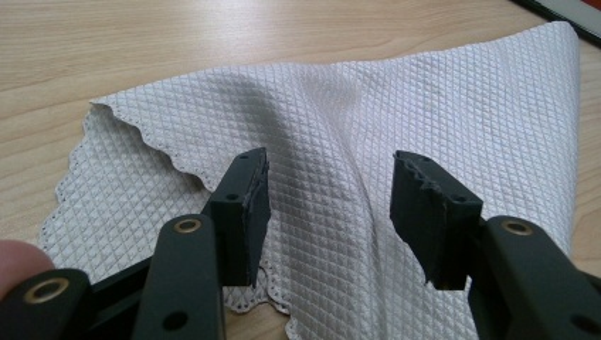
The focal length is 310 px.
(1) Is the camera more than 8 centimeters away from the cloth near [454, 99]?
Solution: yes
(2) How far into the scene is the point at [433, 37], counting from the camera in centimeters?
Solution: 18.0 centimeters from the camera.
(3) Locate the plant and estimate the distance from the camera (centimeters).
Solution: I can't spot any plant.
